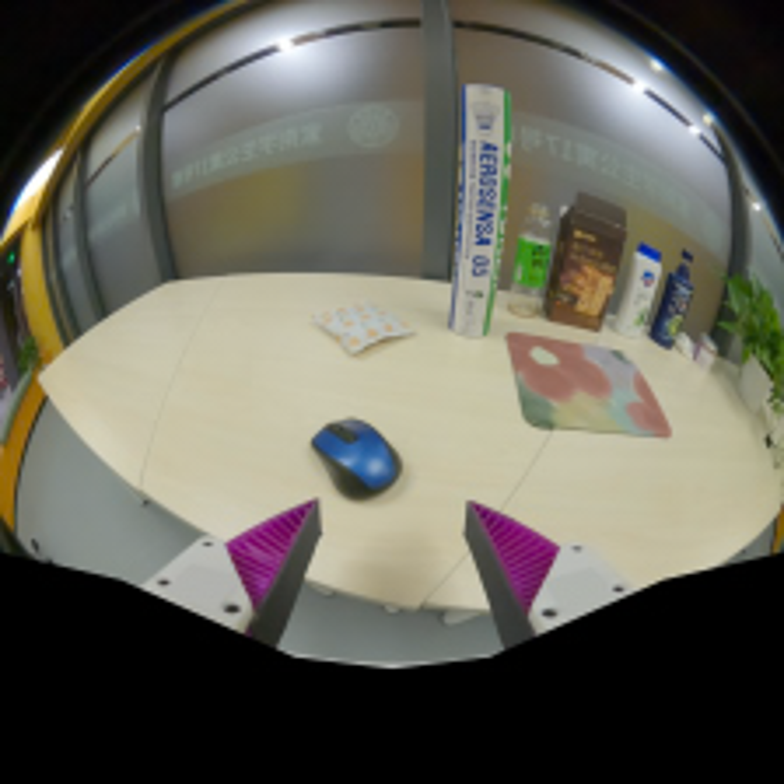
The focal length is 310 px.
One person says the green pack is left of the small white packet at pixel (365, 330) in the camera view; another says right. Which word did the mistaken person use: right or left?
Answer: left
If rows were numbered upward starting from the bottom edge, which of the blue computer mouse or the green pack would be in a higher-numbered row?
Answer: the green pack
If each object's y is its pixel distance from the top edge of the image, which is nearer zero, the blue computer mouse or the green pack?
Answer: the green pack
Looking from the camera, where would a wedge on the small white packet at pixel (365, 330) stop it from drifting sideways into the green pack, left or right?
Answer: right
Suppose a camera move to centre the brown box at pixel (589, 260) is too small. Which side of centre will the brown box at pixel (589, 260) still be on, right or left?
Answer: right
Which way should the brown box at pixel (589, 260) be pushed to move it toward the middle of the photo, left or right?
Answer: left
